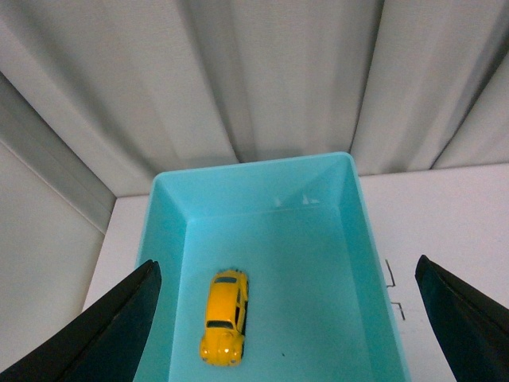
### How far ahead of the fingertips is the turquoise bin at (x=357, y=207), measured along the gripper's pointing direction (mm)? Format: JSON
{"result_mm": 214}

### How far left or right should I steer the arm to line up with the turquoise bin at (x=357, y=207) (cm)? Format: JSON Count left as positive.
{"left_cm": -10.3}

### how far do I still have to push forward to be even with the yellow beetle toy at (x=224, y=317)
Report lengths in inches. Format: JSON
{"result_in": 5.8}

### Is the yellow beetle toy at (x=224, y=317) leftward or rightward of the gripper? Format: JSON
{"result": "left"}

